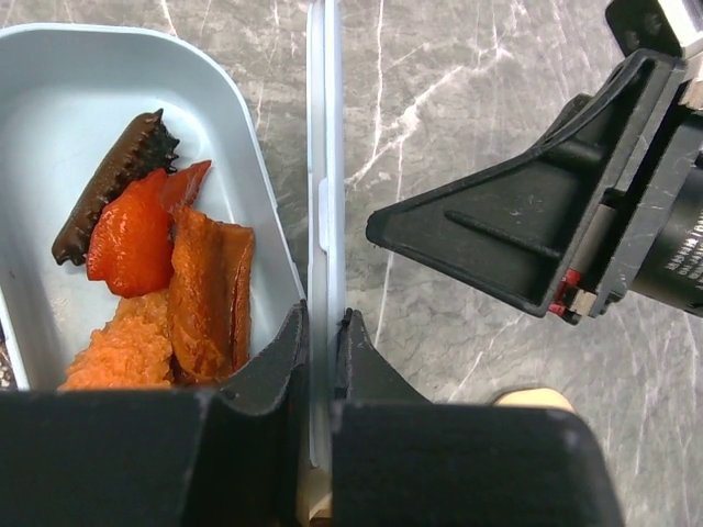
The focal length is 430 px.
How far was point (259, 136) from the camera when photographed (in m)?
0.24

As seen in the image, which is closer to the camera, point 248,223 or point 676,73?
point 676,73

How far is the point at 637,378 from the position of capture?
0.38m

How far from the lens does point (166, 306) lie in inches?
6.71

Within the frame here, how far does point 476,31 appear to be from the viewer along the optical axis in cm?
35.6

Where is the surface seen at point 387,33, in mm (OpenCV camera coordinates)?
(26, -165, 302)

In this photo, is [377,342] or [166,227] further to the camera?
[377,342]

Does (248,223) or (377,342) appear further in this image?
(377,342)

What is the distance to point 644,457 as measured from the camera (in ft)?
1.19

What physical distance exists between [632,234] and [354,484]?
0.16 metres

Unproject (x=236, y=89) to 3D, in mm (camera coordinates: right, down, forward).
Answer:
(-49, -76, 185)

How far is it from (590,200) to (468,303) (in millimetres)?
145

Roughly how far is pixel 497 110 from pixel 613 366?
238 millimetres

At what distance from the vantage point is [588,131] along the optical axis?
6.29 inches

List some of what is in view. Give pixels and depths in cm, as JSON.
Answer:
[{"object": "lunch box", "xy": [66, 109], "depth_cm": 18.1}]

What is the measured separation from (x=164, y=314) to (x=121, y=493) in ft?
0.49

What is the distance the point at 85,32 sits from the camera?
0.521ft

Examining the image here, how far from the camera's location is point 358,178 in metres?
0.27
